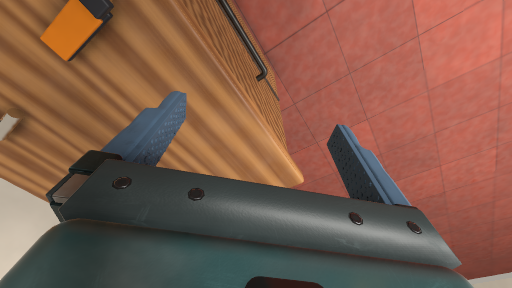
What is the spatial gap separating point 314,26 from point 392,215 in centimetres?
115.4

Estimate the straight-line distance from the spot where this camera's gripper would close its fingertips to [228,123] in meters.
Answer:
0.241

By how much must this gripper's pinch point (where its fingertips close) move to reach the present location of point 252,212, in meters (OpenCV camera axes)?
(-0.005, 0.037, -0.094)

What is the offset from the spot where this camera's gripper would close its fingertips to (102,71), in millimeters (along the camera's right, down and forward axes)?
(-257, -102, 180)

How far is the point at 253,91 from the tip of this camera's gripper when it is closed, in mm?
386

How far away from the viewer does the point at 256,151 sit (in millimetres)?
423

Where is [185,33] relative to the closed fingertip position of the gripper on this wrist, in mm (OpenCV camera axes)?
(-108, -145, 145)

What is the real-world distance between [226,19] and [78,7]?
1.484 feet

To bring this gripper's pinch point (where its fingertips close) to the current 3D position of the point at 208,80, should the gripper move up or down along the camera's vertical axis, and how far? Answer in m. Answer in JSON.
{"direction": "up", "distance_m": 0.088}

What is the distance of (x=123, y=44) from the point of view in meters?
0.307

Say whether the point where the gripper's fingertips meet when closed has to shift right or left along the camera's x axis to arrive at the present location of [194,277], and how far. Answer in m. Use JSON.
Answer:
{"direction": "left", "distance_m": 0.017}

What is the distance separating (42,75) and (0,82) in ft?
0.270

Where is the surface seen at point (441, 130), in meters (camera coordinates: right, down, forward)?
(1.243, -0.090, 1.350)

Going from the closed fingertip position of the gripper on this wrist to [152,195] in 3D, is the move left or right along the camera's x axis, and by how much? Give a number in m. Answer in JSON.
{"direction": "left", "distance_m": 0.033}

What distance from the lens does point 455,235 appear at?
6.802 ft

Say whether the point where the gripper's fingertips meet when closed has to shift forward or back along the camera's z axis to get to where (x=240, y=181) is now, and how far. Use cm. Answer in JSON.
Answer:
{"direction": "back", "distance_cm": 8.5}

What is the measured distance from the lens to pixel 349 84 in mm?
1181

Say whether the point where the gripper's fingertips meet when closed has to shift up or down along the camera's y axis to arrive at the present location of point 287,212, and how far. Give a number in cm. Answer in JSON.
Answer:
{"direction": "down", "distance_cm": 3.8}

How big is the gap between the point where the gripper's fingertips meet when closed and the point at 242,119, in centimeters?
23.1

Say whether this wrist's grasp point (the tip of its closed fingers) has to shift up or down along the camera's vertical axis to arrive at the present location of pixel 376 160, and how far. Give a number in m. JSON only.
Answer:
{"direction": "down", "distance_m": 0.027}
